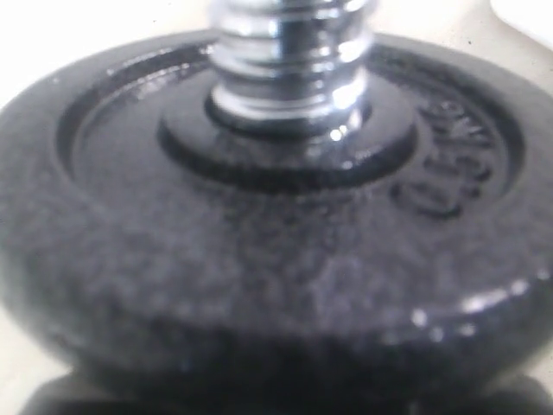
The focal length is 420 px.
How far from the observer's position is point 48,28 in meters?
0.45

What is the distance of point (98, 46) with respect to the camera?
494mm

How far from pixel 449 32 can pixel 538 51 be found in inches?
2.60

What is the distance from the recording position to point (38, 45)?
46.0cm

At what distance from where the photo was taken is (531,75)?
295 mm

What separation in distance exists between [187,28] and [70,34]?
0.13m

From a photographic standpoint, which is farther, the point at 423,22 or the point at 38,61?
the point at 38,61

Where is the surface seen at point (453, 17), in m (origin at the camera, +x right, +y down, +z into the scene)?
(0.142, -0.136, 0.342)

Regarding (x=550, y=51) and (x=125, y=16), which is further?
(x=125, y=16)

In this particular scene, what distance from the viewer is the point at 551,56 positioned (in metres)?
0.29

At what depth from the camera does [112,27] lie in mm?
486

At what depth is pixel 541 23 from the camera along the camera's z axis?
30.8 centimetres

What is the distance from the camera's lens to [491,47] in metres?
0.32

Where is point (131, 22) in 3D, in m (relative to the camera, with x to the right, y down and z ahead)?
(-0.164, -0.190, 0.493)

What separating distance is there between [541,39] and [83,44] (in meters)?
0.45

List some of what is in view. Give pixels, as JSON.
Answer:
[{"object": "thread", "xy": [290, 60]}]

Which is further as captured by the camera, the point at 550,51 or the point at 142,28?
the point at 142,28

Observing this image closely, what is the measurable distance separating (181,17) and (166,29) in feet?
0.07
